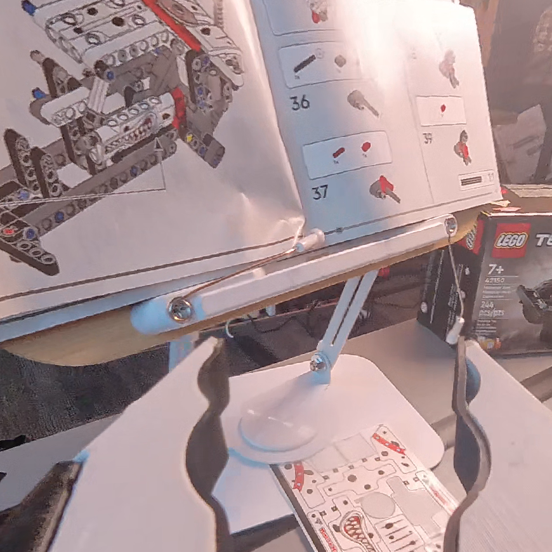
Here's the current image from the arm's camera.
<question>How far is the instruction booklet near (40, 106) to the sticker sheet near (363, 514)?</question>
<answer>Roughly 271 millimetres</answer>
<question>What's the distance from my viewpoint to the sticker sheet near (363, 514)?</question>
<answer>Roughly 309 millimetres</answer>
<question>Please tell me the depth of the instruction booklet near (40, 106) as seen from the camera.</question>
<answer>Roughly 227 millimetres</answer>
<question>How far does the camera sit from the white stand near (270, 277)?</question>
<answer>Roughly 258 millimetres</answer>
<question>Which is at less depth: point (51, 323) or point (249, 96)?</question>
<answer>Point (51, 323)</answer>
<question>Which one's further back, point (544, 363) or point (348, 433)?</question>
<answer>Point (544, 363)</answer>
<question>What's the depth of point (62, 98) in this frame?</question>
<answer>Roughly 231 millimetres</answer>
